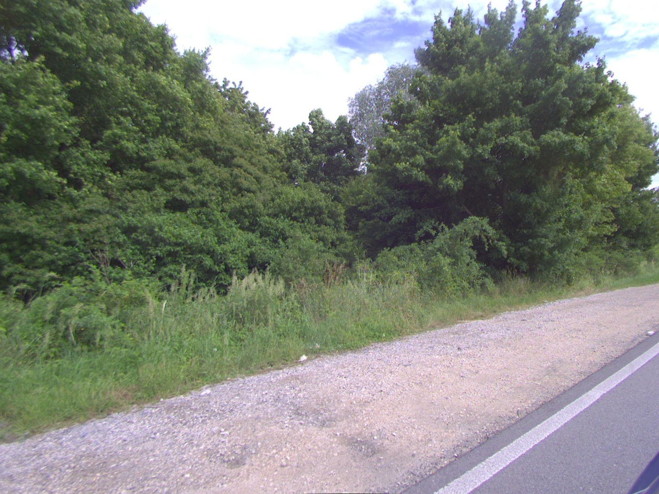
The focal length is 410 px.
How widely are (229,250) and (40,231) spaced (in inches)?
154

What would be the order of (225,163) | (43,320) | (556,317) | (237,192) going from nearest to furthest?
(43,320) → (556,317) → (237,192) → (225,163)

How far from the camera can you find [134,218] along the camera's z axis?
891 centimetres

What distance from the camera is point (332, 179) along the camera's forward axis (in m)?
29.3

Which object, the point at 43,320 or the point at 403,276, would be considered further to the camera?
the point at 403,276

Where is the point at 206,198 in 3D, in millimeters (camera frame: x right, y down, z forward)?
(-3092, -1195, 10499)

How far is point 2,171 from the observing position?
8719 mm

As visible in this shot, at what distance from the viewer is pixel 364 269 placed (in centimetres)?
1176

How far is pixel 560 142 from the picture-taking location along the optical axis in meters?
11.5

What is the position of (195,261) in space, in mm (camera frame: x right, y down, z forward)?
(-2926, 301, 9129)

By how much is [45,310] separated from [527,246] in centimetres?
1241

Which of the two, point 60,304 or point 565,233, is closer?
point 60,304

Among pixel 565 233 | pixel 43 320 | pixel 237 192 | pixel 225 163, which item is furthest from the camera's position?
pixel 565 233

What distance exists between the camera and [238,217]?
35.6ft

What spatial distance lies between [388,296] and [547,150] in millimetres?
7007

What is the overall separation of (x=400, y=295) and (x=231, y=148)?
6723mm

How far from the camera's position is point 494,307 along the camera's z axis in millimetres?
10135

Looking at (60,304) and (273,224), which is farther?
(273,224)

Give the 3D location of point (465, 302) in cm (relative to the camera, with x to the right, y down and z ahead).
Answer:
(331, 131, 982)

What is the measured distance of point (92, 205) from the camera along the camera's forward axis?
901 centimetres

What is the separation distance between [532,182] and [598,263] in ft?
18.9

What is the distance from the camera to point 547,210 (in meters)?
12.8

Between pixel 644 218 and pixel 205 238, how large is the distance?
21440mm
